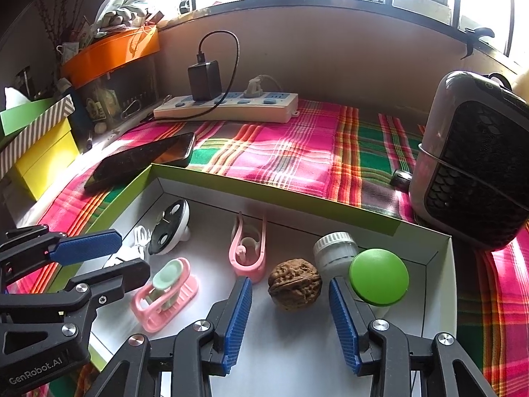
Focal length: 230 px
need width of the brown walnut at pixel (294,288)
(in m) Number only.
0.029
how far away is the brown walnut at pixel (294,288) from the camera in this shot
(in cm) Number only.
11.3
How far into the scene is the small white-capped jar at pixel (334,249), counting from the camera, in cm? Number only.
12.3
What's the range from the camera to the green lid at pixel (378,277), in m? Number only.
0.106
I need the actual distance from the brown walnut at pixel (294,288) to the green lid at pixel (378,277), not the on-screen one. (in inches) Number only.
1.7
